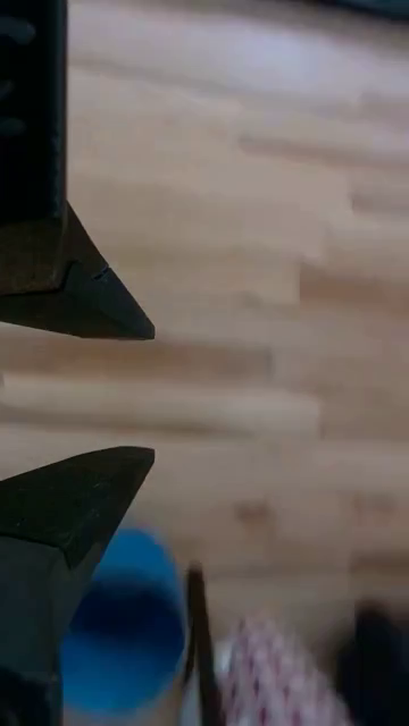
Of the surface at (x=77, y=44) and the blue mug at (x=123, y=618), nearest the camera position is the blue mug at (x=123, y=618).
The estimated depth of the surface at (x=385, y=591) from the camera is 34.7 centimetres.
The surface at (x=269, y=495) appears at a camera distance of 33.3 centimetres.
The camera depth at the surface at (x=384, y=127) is 34.8 centimetres.
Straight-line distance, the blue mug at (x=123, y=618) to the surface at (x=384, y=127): 46.8 centimetres.
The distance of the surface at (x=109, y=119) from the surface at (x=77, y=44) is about 6.8 centimetres.
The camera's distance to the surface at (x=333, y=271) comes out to 34.1 centimetres.
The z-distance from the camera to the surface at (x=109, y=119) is 31.5 centimetres.
